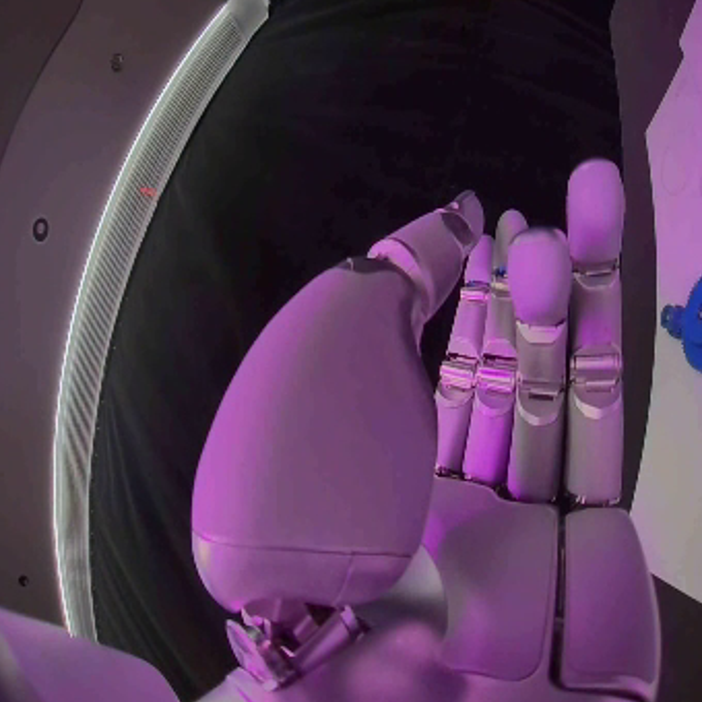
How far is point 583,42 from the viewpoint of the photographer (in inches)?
15.32

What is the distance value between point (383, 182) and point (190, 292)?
73.6 cm

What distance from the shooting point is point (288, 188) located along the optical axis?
761 mm

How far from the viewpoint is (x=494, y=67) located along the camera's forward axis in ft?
1.675

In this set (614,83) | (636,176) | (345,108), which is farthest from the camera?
(345,108)

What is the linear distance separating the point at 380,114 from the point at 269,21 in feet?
4.088

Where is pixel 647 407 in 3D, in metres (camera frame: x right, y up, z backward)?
(0.264, -0.052, -0.161)

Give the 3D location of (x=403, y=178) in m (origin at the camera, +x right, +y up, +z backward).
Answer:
(0.114, 0.319, -0.591)

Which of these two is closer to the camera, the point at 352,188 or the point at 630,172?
the point at 630,172

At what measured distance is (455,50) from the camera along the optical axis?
0.569m

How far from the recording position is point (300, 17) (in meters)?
0.984

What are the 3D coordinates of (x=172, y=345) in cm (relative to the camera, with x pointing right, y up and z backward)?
(-66.3, 0.1, -95.1)

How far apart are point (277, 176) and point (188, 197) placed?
575 mm

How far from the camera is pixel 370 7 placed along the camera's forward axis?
0.762 metres

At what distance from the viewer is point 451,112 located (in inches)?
21.82

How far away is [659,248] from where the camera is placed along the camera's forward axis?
16.3cm

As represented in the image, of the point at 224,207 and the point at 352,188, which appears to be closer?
the point at 352,188

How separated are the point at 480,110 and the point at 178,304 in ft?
3.594

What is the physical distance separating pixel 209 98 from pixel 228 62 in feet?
0.699

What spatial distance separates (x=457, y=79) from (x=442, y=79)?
40mm

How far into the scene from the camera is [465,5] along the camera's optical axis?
57.1cm

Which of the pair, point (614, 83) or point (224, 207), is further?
point (224, 207)

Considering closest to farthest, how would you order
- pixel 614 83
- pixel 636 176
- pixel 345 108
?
1. pixel 636 176
2. pixel 614 83
3. pixel 345 108
